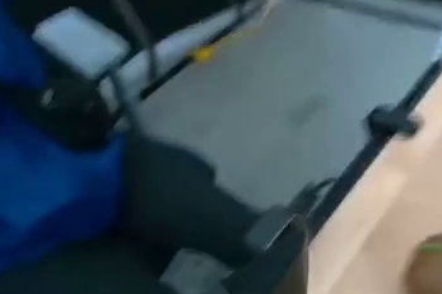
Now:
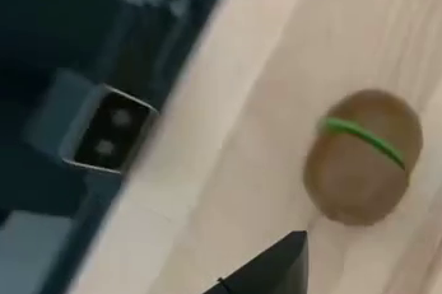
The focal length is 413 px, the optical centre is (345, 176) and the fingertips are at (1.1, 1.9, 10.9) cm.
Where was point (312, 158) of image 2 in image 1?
[409, 270]
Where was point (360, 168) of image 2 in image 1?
out of view
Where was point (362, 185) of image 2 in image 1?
out of view
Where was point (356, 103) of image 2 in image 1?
[440, 237]
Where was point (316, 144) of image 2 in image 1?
[412, 261]
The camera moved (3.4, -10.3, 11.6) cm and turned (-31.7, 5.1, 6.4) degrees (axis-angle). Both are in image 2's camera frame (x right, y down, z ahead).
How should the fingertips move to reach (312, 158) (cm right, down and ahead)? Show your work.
Match in image 1: (409, 270)
Lens distortion: small
Without the rotation = (409, 270) rotated by (31.7, -5.1, -6.4) degrees = (369, 29)
Disparity in y = 29 - 158 = -129 px
Pixels from centre = 29 - 176 = -147 px
Depth = (focal length * move down - pixels from centre * move ahead) / disparity = (413 * (-10.3) - (-147) * 11.6) / (-129) = (-4253.9 - (-1705.2)) / (-129) = -2548.7 / (-129) = 19.8 cm
Right of the camera = (x - centre x) * depth / focal length = (312 - 345) * 19.8 / 413 = -1.6 cm
Down from the camera = (y - centre y) * depth / focal length = (158 - 176) * 19.8 / 413 = -0.9 cm
From the fingertips = (right, down, depth) - fingertips = (-1.6, -0.9, 19.8) - (1.1, 1.9, 10.9) = (-2.7, -2.8, 8.9) cm
Between the fingers? no
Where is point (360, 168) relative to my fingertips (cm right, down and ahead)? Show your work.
Match in image 1: out of view, so can't triangulate
Depth by eye ~ 18.0 cm
Right of the camera = (x - centre x) * depth / focal length = (360 - 345) * 18.0 / 413 = 0.7 cm
Down from the camera = (y - centre y) * depth / focal length = (168 - 176) * 18.0 / 413 = -0.3 cm
From the fingertips = (right, down, depth) - fingertips = (0.7, -0.3, 18.0) - (1.1, 1.9, 10.9) = (-0.4, -2.2, 7.1) cm
Between the fingers? no
